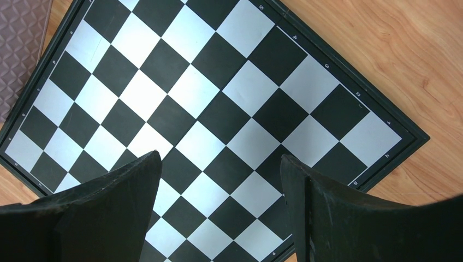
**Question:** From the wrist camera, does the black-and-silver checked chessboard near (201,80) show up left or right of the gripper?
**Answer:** left

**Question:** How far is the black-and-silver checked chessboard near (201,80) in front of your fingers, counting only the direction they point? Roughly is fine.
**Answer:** 0.09 m

